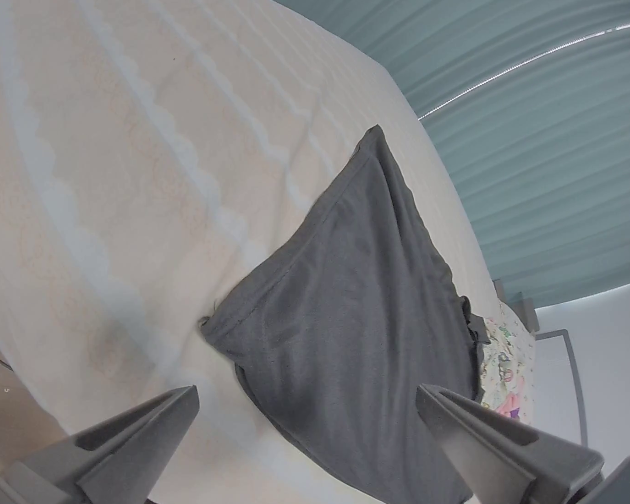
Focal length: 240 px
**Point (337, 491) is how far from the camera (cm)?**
12 centimeters

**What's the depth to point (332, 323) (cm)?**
17 centimeters

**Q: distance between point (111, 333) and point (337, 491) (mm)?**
180 millimeters

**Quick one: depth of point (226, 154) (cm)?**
16 centimeters

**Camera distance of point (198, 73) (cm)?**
16 centimeters

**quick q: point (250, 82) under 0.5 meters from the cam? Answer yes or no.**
Yes

